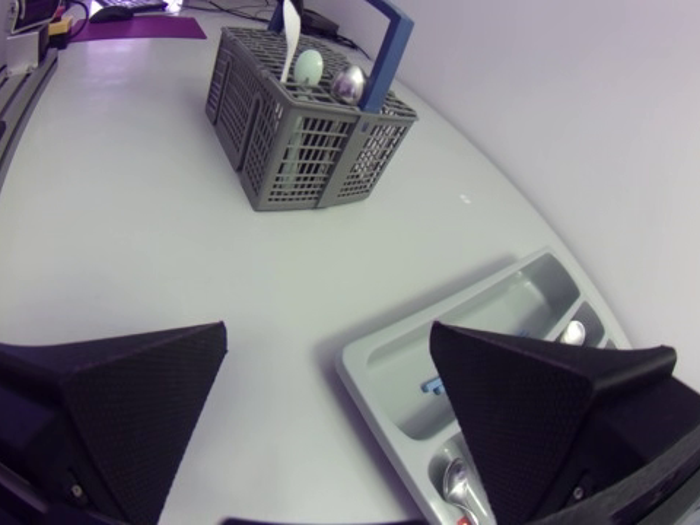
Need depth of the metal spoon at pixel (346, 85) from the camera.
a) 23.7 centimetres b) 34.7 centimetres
a) 23.7 centimetres
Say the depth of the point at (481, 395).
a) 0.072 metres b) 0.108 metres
a) 0.072 metres
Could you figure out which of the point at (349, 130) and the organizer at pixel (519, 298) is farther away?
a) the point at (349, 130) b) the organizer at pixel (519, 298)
b) the organizer at pixel (519, 298)
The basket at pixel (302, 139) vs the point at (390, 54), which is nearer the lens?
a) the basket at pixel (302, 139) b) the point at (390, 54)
b) the point at (390, 54)
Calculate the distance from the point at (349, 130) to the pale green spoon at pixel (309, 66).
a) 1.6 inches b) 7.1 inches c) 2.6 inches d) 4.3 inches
c) 2.6 inches
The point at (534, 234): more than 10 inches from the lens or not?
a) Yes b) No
a) Yes
